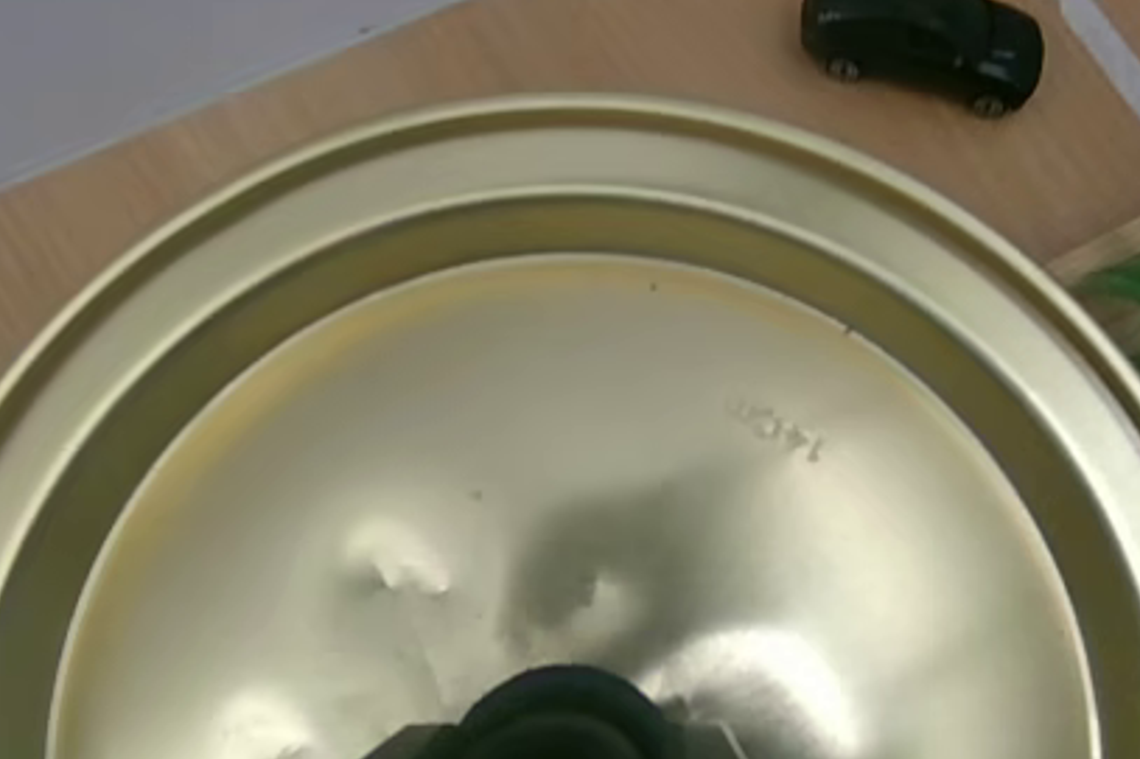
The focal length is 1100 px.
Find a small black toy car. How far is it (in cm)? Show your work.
Pixel: (894, 21)
Endpoints: (805, 4), (1040, 66)
Apparent size = √((1040 − 805)² + (66 − 4)²) = 243 px
Real size ≈ 6.7 cm
Distance = focal length × real size ÷ apparent size = 1100 × 6.7 ÷ 243 = 30.3 cm
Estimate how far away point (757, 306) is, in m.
0.161
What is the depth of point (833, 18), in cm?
28.9
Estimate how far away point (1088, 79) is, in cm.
31.3
